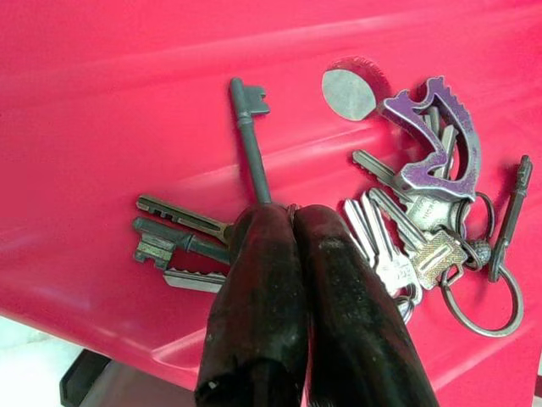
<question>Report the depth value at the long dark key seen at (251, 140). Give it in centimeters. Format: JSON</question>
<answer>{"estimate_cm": 12.1}</answer>
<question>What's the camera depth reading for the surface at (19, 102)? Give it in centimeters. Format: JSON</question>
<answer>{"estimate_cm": 10.8}</answer>
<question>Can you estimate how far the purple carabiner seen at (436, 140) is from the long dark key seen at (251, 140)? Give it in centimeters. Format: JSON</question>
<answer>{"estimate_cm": 7.6}</answer>
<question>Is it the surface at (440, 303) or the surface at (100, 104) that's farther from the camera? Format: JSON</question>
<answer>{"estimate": "surface at (440, 303)"}</answer>
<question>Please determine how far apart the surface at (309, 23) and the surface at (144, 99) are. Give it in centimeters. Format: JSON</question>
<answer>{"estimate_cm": 7.5}</answer>
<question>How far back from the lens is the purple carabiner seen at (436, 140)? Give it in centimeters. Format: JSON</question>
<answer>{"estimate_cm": 13.8}</answer>
